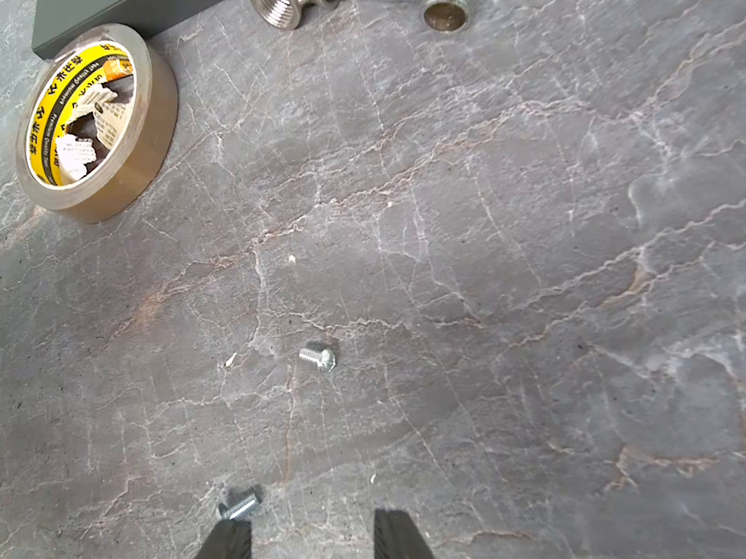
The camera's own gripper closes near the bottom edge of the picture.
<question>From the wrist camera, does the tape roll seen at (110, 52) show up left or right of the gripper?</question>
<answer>left</answer>
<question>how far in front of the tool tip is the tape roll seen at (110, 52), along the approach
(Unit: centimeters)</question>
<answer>22.2</answer>
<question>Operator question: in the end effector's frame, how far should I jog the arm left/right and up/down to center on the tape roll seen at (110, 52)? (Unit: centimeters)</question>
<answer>left 11.7 and up 8.9</answer>
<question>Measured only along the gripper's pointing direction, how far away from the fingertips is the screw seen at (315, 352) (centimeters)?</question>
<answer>8.2</answer>
